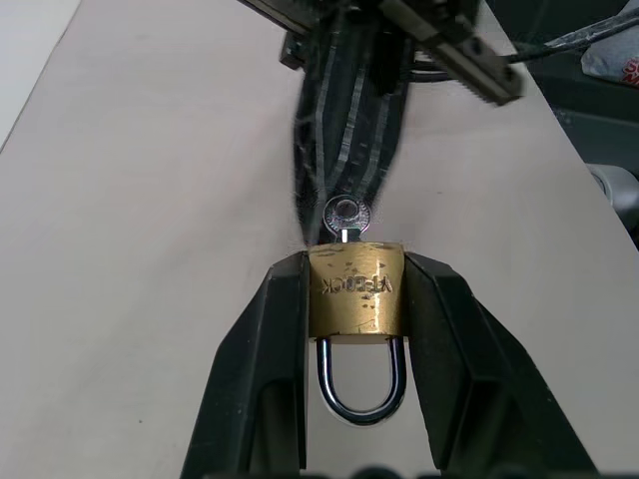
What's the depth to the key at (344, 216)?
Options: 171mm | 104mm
104mm
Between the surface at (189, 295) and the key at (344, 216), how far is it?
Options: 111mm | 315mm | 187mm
111mm
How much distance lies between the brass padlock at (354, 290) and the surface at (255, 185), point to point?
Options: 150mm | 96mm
150mm
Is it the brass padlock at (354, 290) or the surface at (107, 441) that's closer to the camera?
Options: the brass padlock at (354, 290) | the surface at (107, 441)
the brass padlock at (354, 290)
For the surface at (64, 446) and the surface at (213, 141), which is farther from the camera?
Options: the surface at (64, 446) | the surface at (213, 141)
the surface at (213, 141)
